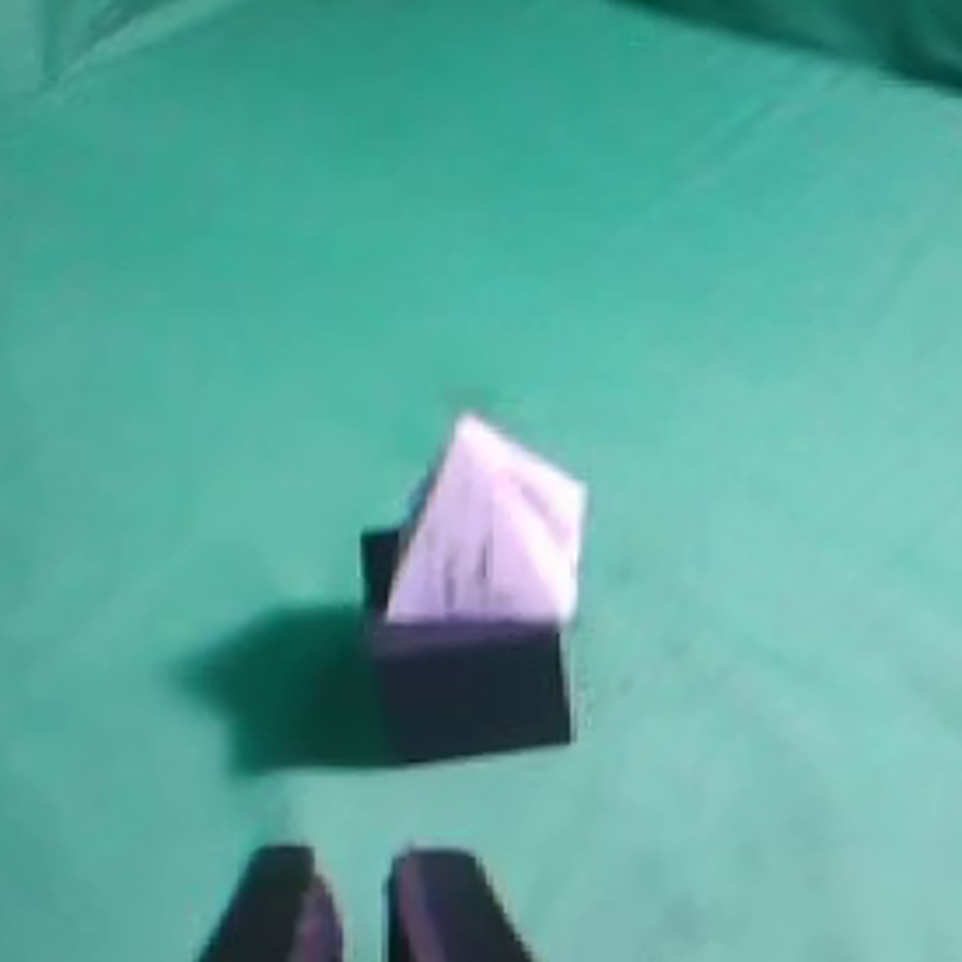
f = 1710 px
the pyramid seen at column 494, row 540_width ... 5.4 cm
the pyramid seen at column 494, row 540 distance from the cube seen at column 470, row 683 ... 4.8 cm
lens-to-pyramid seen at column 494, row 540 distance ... 53.0 cm
